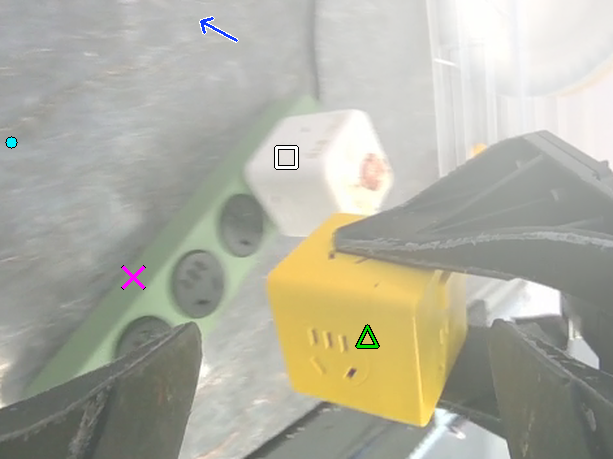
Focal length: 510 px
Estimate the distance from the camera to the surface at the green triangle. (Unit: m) 0.173
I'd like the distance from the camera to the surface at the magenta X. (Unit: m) 0.267
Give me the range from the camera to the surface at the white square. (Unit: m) 0.282
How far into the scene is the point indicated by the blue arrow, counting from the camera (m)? 0.319
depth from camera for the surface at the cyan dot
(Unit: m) 0.236
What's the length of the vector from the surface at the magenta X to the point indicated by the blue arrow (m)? 0.160
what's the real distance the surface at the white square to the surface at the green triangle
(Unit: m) 0.136
